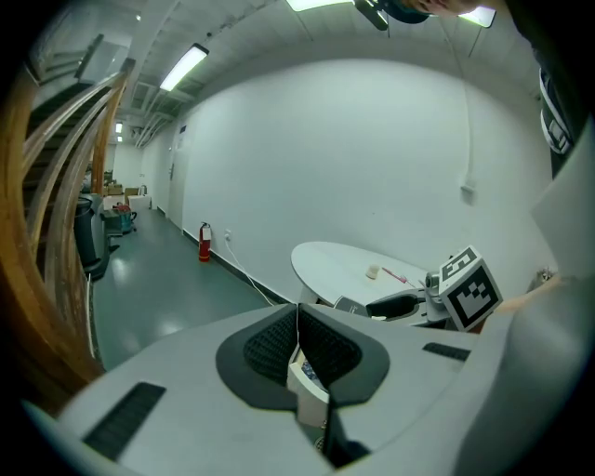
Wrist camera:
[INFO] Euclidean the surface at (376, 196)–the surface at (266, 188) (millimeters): 830
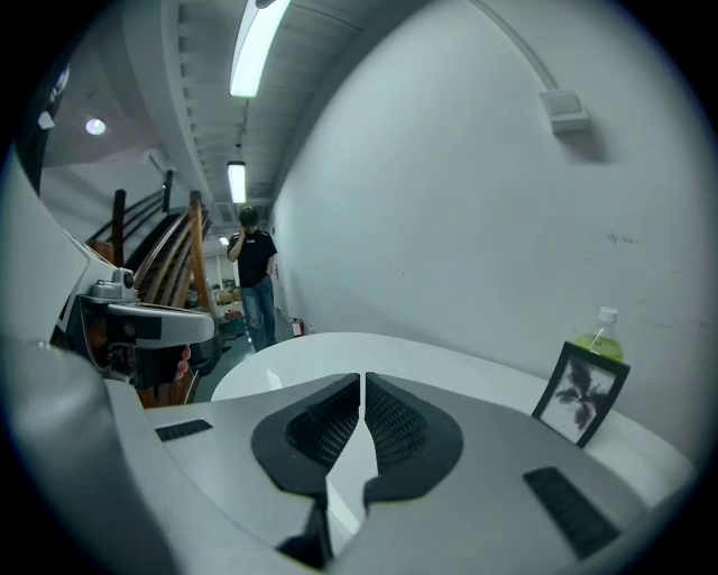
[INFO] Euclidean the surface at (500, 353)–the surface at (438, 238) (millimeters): 363
